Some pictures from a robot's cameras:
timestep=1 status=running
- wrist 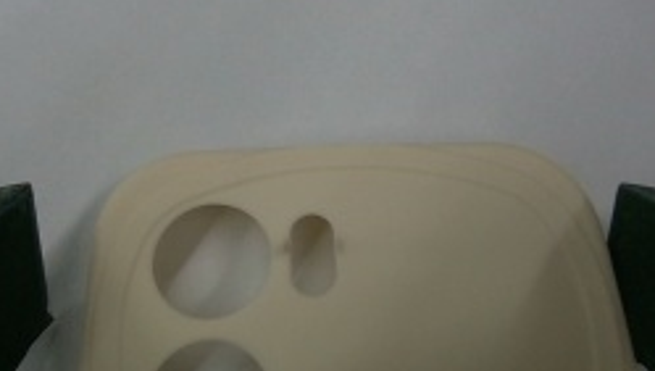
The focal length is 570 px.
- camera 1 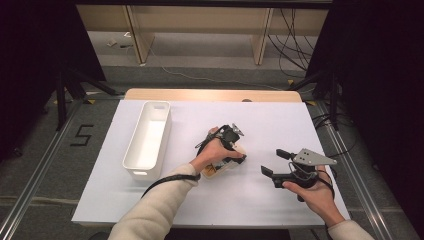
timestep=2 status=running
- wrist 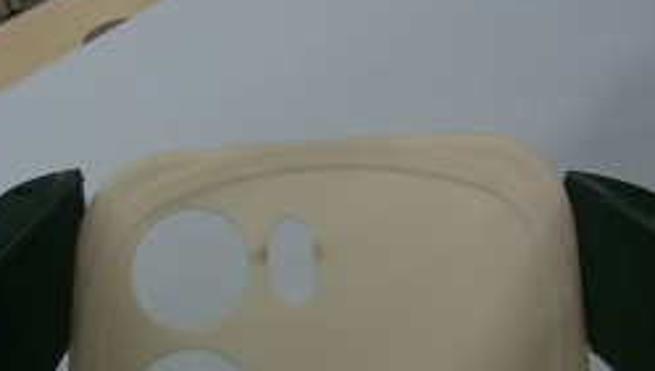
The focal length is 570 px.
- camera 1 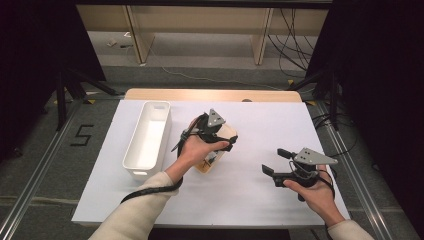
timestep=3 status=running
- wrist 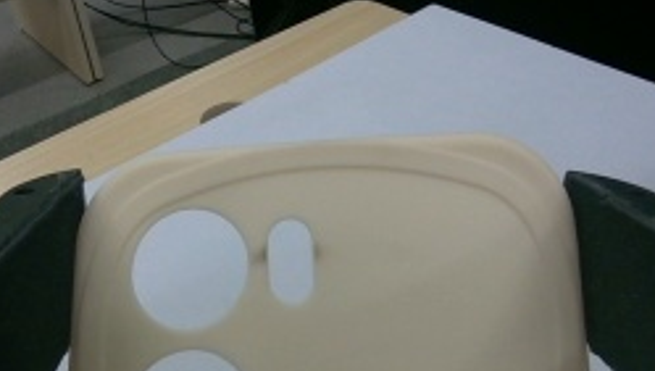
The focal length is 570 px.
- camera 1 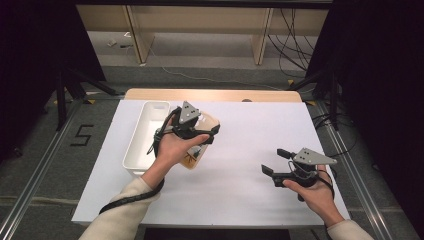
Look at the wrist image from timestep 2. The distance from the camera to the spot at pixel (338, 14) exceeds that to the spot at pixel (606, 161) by 78 millimetres.
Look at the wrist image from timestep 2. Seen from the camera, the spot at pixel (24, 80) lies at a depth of 318 millimetres.
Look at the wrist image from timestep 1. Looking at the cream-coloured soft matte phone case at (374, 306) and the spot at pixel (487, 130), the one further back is the spot at pixel (487, 130).
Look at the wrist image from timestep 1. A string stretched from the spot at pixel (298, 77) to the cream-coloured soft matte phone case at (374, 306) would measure 50 millimetres.
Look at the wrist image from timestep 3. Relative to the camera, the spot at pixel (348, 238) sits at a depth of 84 millimetres.
